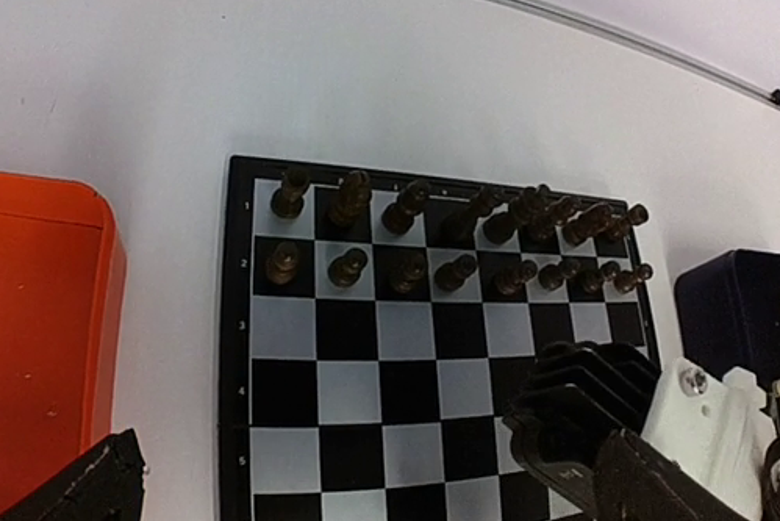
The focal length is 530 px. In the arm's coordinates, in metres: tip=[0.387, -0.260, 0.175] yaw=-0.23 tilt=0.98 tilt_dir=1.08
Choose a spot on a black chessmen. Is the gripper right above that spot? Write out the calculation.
Black chessmen: at (400, 215)
Where the gripper would land: (252, 461)
Gap right in the image: about 0.068 m
Gap up in the image: about 0.129 m
Image right, in the arm's axes = (cos(yaw), sin(yaw)) = (cos(-0.23), sin(-0.23)) = (0.974, -0.228)
Image up, in the arm's axes = (-sin(yaw), cos(yaw)) = (0.228, 0.974)
Move = gap right * image right + gap up * image up = 0.068 * (0.974, -0.228) + 0.129 * (0.228, 0.974) = (0.096, 0.110) m
New position = tip + move = (0.387, -0.260) + (0.096, 0.110) = (0.483, -0.150) m
Distance to move = sqrt(0.096^2 + 0.110^2) = 0.146 m
Lined up (within 0.02 m)? 0.146 >= 0.02, so no
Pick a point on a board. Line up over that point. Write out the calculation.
Board: at (369, 470)
Where the gripper would land: (252, 461)
Gap right in the image: about 0.056 m
Gap up in the image: about -0.003 m
Image right, in the arm's axes = (cos(yaw), sin(yaw)) = (cos(-0.23), sin(-0.23)) = (0.974, -0.228)
Image up, in the arm's axes = (-sin(yaw), cos(yaw)) = (0.228, 0.974)
Move = gap right * image right + gap up * image up = 0.056 * (0.974, -0.228) + (-0.003) * (0.228, 0.974) = (0.054, -0.016) m
New position = tip + move = (0.387, -0.260) + (0.054, -0.016) = (0.441, -0.276) m
Distance to move = sqrt(0.054^2 + (-0.016)^2) = 0.056 m
Lined up before the move (within 0.02 m)? 0.056 >= 0.02, so no
